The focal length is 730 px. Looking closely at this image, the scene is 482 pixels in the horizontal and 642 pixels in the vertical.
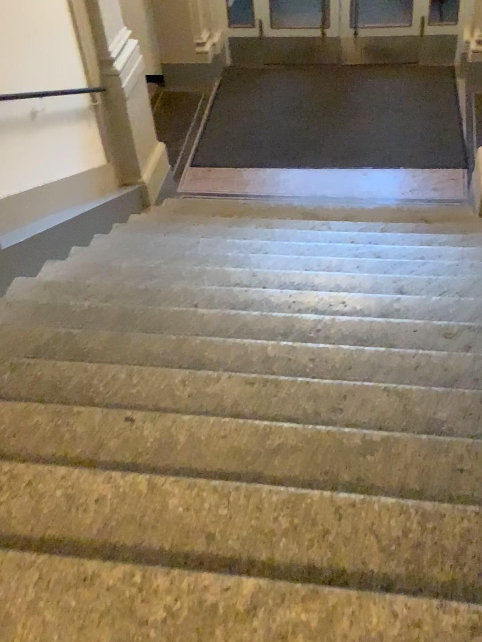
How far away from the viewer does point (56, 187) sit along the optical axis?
15.0ft

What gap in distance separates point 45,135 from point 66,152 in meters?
0.32

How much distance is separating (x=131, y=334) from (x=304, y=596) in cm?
173

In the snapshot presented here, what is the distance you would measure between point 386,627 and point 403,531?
0.35 meters

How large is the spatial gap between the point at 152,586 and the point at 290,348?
150 centimetres

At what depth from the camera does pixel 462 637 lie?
1425mm

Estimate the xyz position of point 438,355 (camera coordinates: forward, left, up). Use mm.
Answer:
(2898, -788, -138)

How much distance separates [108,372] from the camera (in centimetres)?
271

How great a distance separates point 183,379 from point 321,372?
0.52m

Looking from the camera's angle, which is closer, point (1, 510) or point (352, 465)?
point (1, 510)

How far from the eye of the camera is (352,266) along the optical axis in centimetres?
412

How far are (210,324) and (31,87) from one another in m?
2.04

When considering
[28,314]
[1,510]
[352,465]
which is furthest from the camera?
[28,314]

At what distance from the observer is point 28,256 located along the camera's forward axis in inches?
161

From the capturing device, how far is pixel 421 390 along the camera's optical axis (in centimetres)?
259

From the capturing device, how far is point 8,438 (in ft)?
7.37

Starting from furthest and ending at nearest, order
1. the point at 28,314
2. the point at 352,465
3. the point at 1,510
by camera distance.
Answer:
the point at 28,314 > the point at 352,465 > the point at 1,510

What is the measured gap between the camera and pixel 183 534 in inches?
71.8

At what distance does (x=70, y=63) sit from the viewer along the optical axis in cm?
477

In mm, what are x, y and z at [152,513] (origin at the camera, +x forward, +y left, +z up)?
(1866, 225, -491)

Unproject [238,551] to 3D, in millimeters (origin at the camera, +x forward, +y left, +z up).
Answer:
(1772, 5, -559)
